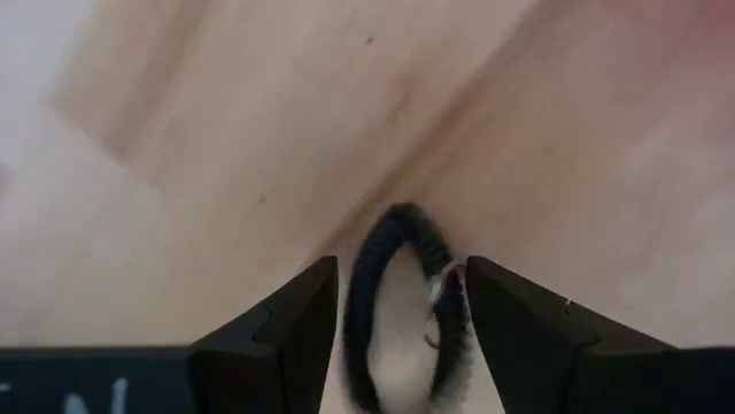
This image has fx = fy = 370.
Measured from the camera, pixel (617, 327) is 64 mm away.
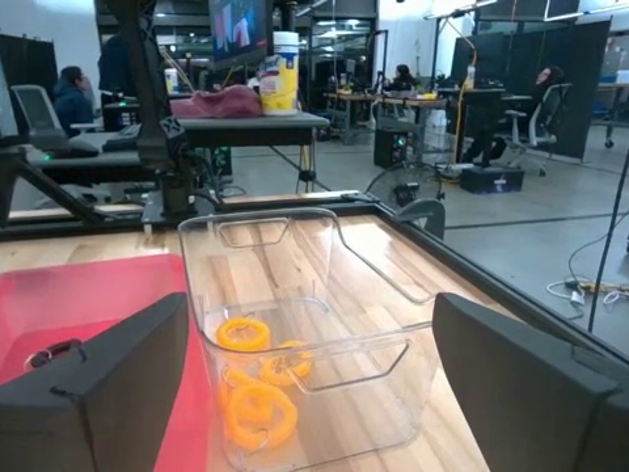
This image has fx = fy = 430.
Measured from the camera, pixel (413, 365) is 282 mm away.
